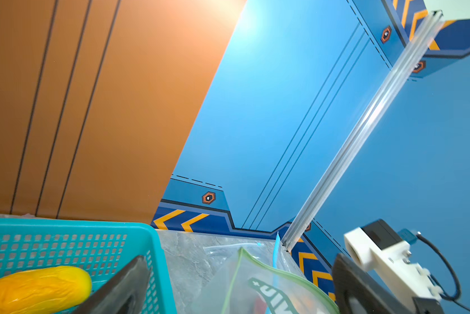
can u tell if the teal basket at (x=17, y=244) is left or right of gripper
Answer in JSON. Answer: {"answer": "left"}
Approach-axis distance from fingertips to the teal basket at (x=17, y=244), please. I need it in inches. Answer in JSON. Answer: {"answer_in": 5.0}
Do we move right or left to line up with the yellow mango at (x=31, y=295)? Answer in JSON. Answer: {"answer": "left"}
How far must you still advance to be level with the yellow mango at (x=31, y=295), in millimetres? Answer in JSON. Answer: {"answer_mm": 87}
